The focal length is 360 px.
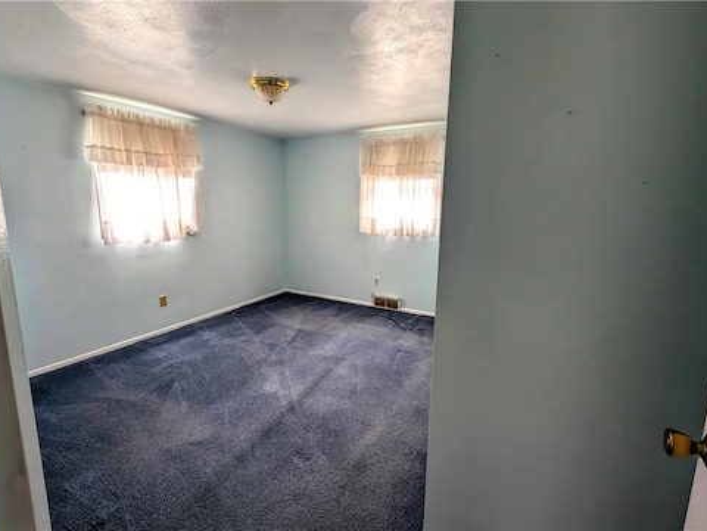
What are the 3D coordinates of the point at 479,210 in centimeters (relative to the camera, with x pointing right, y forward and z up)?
(32, 93, 14)

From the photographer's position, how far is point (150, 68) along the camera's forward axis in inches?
81.7

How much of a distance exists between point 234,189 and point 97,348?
205cm

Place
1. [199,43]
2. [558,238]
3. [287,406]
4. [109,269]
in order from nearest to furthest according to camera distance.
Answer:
[558,238]
[199,43]
[287,406]
[109,269]

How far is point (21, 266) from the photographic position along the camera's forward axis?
235 centimetres

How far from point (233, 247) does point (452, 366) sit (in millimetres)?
3481

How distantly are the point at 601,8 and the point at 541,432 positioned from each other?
100 cm

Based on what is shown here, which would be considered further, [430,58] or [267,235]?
[267,235]

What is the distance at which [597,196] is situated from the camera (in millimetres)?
831

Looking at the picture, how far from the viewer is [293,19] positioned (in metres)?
1.57

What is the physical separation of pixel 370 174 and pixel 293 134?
3.51ft

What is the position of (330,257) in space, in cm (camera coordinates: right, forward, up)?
(-31, 456, 11)

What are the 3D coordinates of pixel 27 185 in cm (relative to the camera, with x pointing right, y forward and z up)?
(-226, 235, 56)

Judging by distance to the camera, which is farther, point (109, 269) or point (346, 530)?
point (109, 269)

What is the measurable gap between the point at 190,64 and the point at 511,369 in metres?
2.24

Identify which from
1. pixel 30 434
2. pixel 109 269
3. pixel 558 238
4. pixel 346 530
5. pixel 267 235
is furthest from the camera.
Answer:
pixel 267 235

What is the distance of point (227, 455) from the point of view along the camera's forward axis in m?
1.81

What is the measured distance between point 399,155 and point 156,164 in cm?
237

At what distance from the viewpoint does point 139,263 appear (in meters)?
3.12

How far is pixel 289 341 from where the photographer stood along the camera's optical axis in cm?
329

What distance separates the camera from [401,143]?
12.6 feet

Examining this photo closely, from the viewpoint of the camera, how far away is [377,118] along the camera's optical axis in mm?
3486

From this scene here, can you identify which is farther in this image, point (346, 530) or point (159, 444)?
point (159, 444)
